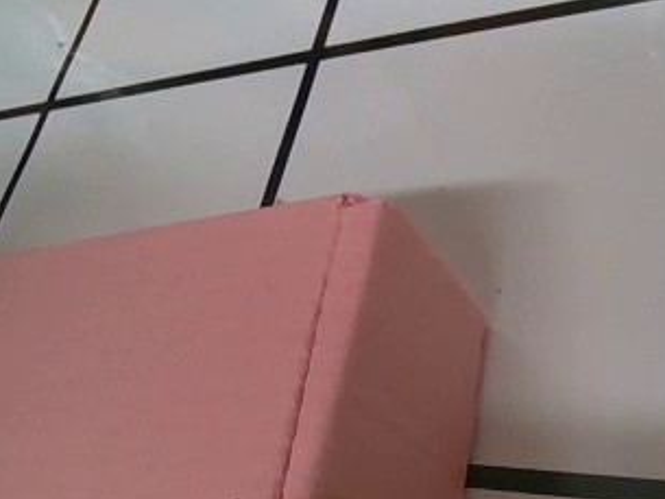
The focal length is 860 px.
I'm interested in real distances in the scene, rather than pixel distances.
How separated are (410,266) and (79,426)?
55mm

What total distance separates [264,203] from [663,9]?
0.094m

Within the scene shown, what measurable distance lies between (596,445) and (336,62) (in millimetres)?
118

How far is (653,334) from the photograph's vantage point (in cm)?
13.3

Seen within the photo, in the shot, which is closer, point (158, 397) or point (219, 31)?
point (158, 397)

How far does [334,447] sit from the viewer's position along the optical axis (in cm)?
10.9

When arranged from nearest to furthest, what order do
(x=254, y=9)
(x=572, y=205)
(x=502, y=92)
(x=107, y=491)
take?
1. (x=107, y=491)
2. (x=572, y=205)
3. (x=502, y=92)
4. (x=254, y=9)

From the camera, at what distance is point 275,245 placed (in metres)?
0.128

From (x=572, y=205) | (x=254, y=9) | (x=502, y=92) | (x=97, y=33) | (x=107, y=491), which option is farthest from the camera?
(x=97, y=33)

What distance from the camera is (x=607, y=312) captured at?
0.140 m

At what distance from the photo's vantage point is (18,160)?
0.885 feet

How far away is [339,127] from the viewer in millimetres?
200

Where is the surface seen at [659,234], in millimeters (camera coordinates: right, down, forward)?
(55, -3, 142)

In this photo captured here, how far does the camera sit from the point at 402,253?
5.00 inches

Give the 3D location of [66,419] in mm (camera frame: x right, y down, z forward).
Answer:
(-40, 26, 134)

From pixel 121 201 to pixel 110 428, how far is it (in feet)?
0.368

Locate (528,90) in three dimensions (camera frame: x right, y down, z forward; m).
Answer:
(0.040, -0.032, 0.174)

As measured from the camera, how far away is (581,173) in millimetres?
157

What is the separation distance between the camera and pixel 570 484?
128 mm

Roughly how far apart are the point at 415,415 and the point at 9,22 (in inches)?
9.79

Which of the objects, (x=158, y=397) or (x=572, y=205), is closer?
(x=158, y=397)

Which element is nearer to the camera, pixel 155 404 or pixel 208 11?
pixel 155 404

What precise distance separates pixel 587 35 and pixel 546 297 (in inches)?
2.31
